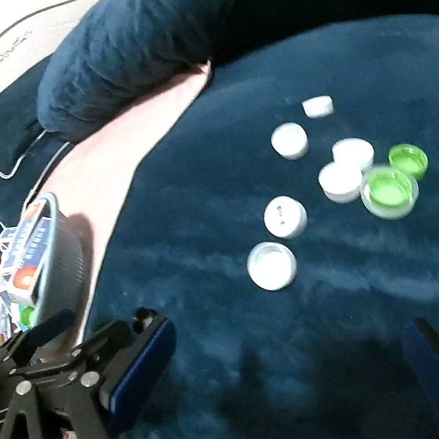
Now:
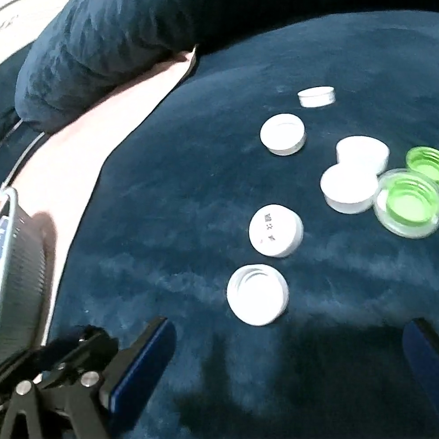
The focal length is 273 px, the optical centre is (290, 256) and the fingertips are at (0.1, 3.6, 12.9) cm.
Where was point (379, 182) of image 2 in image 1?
[364, 175]
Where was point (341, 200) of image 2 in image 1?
[336, 191]
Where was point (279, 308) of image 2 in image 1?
[289, 275]
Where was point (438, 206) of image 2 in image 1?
[411, 192]
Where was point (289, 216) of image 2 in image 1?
[295, 207]
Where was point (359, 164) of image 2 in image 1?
[349, 162]
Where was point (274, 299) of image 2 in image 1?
[284, 269]
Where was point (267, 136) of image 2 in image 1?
[277, 143]
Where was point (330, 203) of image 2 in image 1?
[327, 194]
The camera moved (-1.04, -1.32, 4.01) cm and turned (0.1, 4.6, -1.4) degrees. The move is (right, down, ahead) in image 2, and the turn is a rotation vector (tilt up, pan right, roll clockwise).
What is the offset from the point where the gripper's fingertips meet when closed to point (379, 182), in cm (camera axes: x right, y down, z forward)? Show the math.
Match in image 1: (364, 175)
Lens distortion: small
Corrected for the turn = (364, 175) rotated by (-0.1, -4.6, 1.4) degrees = (343, 179)
Parallax in x = 343 - 379 = -36 px
Pixels from centre = 343 - 290 = 53 px
Depth = (focal length * move right - pixels from centre * move ahead) / parallax = (273 * (-1.04) - 53 * 4.01) / (-36) = (-283.92 - 212.53) / (-36) = -496.45 / (-36) = 13.8 cm
Right of the camera: about 4.8 cm
Down from the camera: about -4.0 cm
Offset = (right, down, depth) - fingertips = (4.8, -4.0, 13.8) - (0.1, 3.6, 12.9) = (4.7, -7.6, 0.9) cm
Would closing now pinch that exact spot? no
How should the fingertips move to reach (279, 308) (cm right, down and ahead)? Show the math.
Match in image 1: (289, 275)
Lens distortion: small
Corrected for the turn = (289, 275) rotated by (-0.1, -4.6, 1.4) degrees = (267, 275)
Parallax in y = 275 - 308 = -33 px
Pixels from centre = 275 - 256 = 19 px
Depth = (focal length * move down - pixels from centre * move ahead) / parallax = (273 * (-1.32) - 19 * 4.01) / (-33) = (-360.36 - 76.19) / (-33) = -436.55 / (-33) = 13.2 cm
Right of the camera = (x - centre x) * depth / focal length = (279 - 290) * 13.2 / 273 = -0.5 cm
Down from the camera = (y - centre y) * depth / focal length = (308 - 256) * 13.2 / 273 = 2.5 cm
Offset = (right, down, depth) - fingertips = (-0.5, 2.5, 13.2) - (0.1, 3.6, 12.9) = (-0.6, -1.1, 0.3) cm
Would closing now pinch that exact spot? maybe
